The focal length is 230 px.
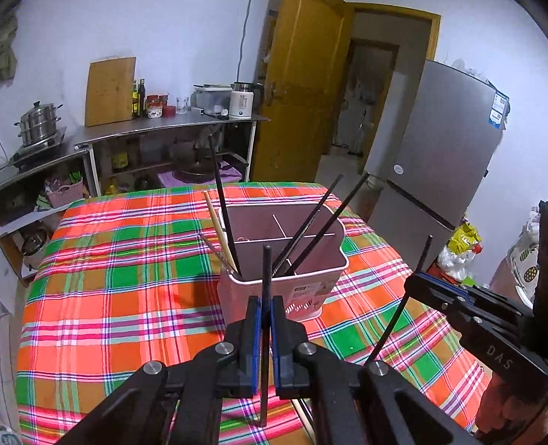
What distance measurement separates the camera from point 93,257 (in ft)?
1.034

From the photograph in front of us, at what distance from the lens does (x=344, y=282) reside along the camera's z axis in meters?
0.390

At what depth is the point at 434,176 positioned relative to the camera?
3.165ft

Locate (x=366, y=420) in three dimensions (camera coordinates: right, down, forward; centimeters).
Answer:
(3.0, 6.2, 4.8)

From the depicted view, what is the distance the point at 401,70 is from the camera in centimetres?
210.8

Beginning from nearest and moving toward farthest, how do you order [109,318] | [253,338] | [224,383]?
[224,383], [253,338], [109,318]

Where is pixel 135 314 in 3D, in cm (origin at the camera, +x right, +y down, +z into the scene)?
(-19.2, 12.4, 26.1)

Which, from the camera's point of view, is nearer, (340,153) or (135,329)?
(135,329)

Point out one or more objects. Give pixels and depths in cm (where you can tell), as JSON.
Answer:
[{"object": "yellow door", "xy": [300, 92], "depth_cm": 160.9}, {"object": "grey fridge", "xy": [439, 159], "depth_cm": 91.9}, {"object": "black chopstick", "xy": [266, 272]}, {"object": "pink divided utensil basket", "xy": [300, 280], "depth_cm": 25.0}]

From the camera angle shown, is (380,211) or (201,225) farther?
(380,211)

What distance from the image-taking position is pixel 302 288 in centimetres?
26.3

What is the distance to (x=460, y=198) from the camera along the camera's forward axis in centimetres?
87.6

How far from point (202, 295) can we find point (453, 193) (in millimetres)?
1198

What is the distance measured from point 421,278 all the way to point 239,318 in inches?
8.32

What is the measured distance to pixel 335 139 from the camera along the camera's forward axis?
354.3 cm

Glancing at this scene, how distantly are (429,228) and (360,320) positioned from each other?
100.4 cm

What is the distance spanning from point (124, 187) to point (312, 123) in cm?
159.3

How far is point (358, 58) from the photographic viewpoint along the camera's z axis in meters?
2.813
